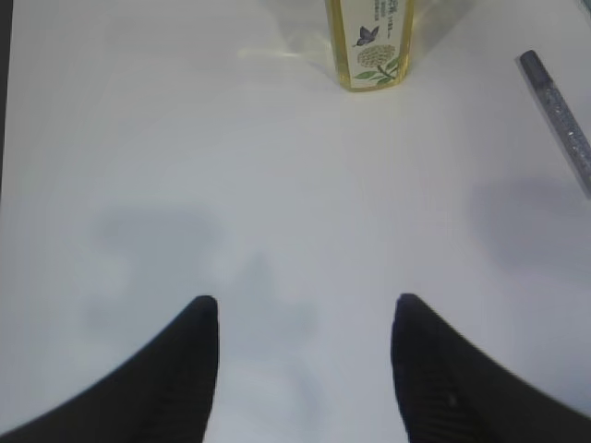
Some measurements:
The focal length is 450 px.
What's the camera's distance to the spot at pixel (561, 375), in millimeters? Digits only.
304

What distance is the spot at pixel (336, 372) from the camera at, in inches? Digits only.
12.9

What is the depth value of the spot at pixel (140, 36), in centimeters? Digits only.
46.3

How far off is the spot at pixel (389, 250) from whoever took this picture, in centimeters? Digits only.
35.0

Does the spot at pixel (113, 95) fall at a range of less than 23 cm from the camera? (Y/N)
N

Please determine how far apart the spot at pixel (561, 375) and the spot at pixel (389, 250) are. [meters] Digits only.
0.139

